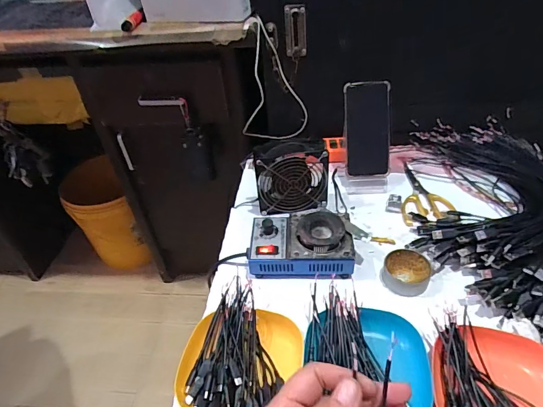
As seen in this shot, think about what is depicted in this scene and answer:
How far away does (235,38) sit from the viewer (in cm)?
63.1

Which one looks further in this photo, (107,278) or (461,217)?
(107,278)

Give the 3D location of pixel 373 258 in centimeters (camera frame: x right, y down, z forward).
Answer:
(15.4, 8.4, 58.0)

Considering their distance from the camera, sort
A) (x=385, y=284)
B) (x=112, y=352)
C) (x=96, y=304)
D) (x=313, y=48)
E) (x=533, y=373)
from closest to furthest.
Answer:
1. (x=533, y=373)
2. (x=385, y=284)
3. (x=313, y=48)
4. (x=112, y=352)
5. (x=96, y=304)

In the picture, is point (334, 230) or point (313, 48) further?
point (313, 48)

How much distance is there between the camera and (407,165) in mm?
740

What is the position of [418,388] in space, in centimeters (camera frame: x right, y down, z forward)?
(16.1, 20.3, 42.2)

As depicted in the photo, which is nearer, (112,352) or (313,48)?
(313,48)

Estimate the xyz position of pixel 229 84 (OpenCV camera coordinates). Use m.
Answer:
(-0.083, -0.233, 0.754)

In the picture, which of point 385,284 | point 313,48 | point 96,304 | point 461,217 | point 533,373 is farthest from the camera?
point 96,304

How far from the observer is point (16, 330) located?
1.116m

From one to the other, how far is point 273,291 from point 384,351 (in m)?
0.164

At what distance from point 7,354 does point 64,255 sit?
37.5 centimetres

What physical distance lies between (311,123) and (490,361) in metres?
0.483

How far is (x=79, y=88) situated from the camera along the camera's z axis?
32.06 inches

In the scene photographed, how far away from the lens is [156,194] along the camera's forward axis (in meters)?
0.966

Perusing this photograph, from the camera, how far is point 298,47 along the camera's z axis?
685 millimetres

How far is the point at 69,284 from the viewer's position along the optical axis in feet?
4.137

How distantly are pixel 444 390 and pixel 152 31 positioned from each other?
674 millimetres

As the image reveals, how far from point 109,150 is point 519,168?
85.5cm

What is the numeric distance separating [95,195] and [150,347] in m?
0.495

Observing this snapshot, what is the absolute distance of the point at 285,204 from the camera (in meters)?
0.655

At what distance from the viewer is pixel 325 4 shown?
2.253 feet
